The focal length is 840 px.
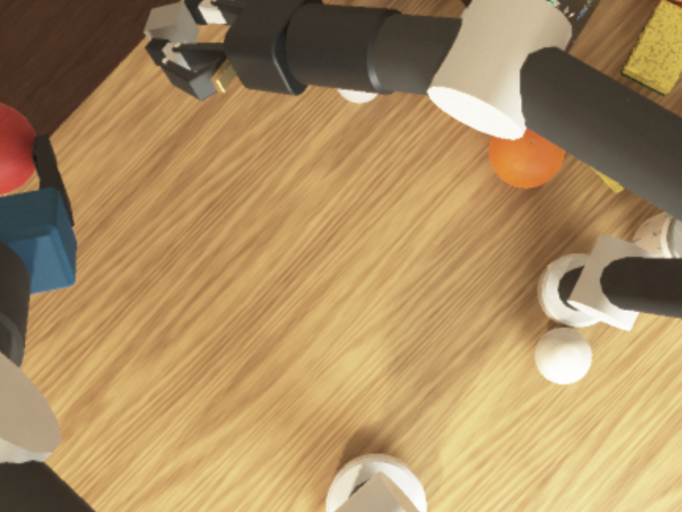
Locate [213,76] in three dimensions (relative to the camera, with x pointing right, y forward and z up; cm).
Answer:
(-8.2, 55.2, 11.6)

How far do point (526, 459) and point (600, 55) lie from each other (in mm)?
449

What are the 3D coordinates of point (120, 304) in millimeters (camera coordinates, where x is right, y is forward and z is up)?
(-243, 935, -54)

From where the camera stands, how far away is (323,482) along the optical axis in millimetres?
903

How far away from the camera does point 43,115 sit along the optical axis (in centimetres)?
195.0

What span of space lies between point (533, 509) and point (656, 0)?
0.57 m

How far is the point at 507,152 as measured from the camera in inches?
33.59

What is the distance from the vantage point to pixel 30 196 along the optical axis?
1.769ft

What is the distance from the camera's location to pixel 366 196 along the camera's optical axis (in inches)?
36.45

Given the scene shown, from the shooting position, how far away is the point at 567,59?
44.6cm

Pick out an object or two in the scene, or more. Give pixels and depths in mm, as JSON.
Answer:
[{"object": "block", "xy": [172, 24], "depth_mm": 594}, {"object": "sponge", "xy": [663, 48], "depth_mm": 892}, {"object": "ball", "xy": [563, 355], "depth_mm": 839}]

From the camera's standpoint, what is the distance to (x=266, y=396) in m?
0.92

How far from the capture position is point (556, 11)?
1.475 feet
